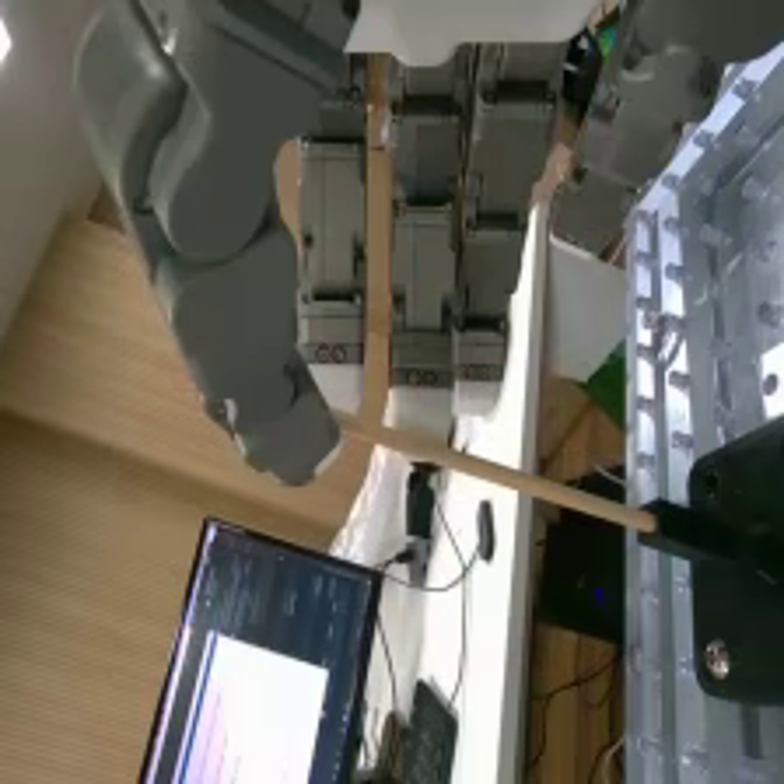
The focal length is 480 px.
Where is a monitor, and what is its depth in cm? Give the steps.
Position in the image: (264, 649)
Edges: (177, 650), (361, 697)
Size in the image = √((361 − 177)² + (697 − 650)²) = 190 px
Real size ≈ 31.4 cm
Distance from the camera = focal length × real size / size in the image = 480 × 31.4 / 190 = 79.3 cm
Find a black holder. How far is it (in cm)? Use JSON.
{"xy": [708, 533], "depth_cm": 15.8}
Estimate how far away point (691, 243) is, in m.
0.25
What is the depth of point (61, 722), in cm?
216.2
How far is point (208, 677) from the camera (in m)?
0.79
